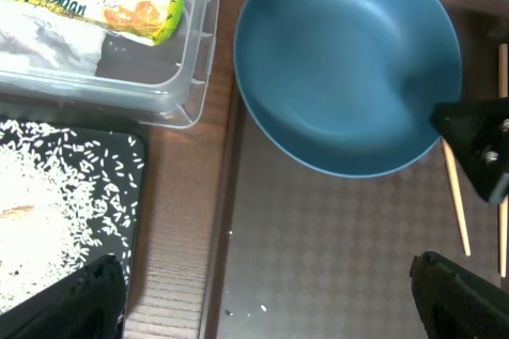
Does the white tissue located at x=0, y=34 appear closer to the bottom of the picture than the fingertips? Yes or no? no
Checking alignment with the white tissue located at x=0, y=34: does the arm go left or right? left
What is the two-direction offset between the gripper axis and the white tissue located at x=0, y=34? left by 20.7 centimeters and up by 3.4 centimeters
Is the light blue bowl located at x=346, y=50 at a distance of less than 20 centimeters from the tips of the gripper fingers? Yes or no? no
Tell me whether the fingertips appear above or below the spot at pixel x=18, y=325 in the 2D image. above
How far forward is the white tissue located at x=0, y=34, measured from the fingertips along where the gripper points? 20.9 centimeters
